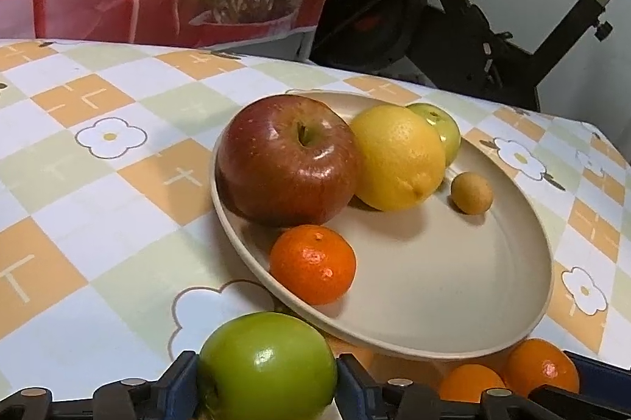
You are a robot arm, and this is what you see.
Q1. Put a dot at the midpoint of the lemon and the larger green apple located at <268, 377>: is the lemon to the dot's right or left?
[A] left [B] right
A1. B

Q2. Of the statements the red apple located at <290, 161> is nearer or the larger green apple located at <268, 377> is nearer, regarding closeness to the lens, which one holds?
[A] the larger green apple is nearer [B] the red apple is nearer
A2. A

Q3. After rotating the frame by 180°, which direction from the lemon, right or left, would you look to find the larger green apple located at <268, 377>?
[A] left [B] right
A3. B

Q4. Always grabbing the rightmost remaining item in view, which of the small tan fruit located at <472, 192> or the mandarin located at <314, 264> gets picked second?
[A] the small tan fruit [B] the mandarin
A4. B

Q5. If pixel size alone were used to judge real size, would that method underestimate or overestimate the small tan fruit located at <472, 192> relative to the larger green apple located at <268, 377>?
[A] underestimate [B] overestimate
A5. A

Q6. To carry the red apple located at <290, 161> over to the small tan fruit located at <472, 192>, should the arm head toward the left side of the frame?
[A] yes [B] no
A6. B

